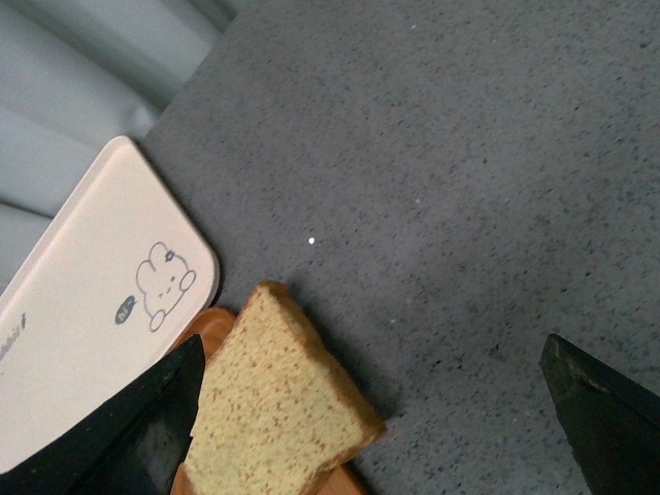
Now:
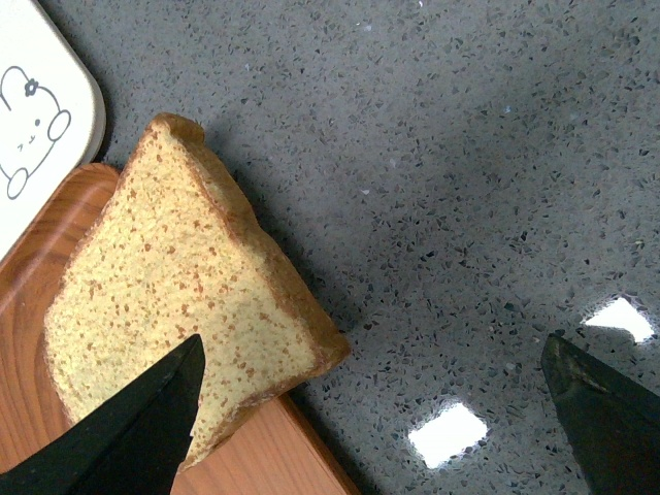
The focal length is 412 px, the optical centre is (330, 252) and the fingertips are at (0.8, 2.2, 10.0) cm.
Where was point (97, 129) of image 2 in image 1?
[214, 284]
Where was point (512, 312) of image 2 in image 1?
[494, 400]
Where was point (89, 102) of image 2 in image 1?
[209, 265]
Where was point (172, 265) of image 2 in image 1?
[270, 376]
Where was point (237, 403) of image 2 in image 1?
[315, 469]
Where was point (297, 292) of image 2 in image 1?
[350, 390]
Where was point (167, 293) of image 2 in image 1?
[267, 395]
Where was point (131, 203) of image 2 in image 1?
[243, 336]
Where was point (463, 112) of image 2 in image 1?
[450, 268]
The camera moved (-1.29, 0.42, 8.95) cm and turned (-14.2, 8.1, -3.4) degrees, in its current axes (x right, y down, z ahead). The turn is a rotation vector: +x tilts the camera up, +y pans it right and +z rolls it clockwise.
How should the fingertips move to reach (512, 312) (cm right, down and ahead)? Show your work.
Match in image 1: (494, 400)
Lens distortion: small
Without the rotation = (494, 400) rotated by (14.2, -8.1, 3.4) degrees = (417, 295)
Shift in x = 417 - 512 = -95 px
Pixels from centre = 417 - 330 = 87 px
Depth = (focal length * move right - pixels from centre * move ahead) / shift = (412 * (-1.29) - 87 * 8.95) / (-95) = (-531.48 - 778.65) / (-95) = -1310.13 / (-95) = 13.8 cm
Right of the camera = (x - centre x) * depth / focal length = (512 - 330) * 13.8 / 412 = 6.1 cm
Down from the camera = (y - centre y) * depth / focal length = (312 - 252) * 13.8 / 412 = 2.0 cm
From the fingertips = (right, down, depth) - fingertips = (6.1, 2.0, 13.8) - (0.8, 2.2, 10.0) = (5.3, -0.2, 3.8) cm
Between the fingers? no
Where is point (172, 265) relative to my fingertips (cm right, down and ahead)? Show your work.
Match in image 1: (270, 376)
Lens distortion: small
Without the rotation = (270, 376) rotated by (14.2, -8.1, 3.4) degrees = (208, 267)
Shift in x = 208 - 172 = 36 px
Pixels from centre = 208 - 330 = -122 px
Depth = (focal length * move right - pixels from centre * move ahead) / shift = (412 * (-1.29) - (-122) * 8.95) / 36 = (-531.48 - (-1091.9)) / 36 = 560.42 / 36 = 15.6 cm
Right of the camera = (x - centre x) * depth / focal length = (172 - 330) * 15.6 / 412 = -6.0 cm
Down from the camera = (y - centre y) * depth / focal length = (265 - 252) * 15.6 / 412 = 0.5 cm
From the fingertips = (right, down, depth) - fingertips = (-6.0, 0.5, 15.6) - (0.8, 2.2, 10.0) = (-6.8, -1.7, 5.6) cm
Between the fingers? no
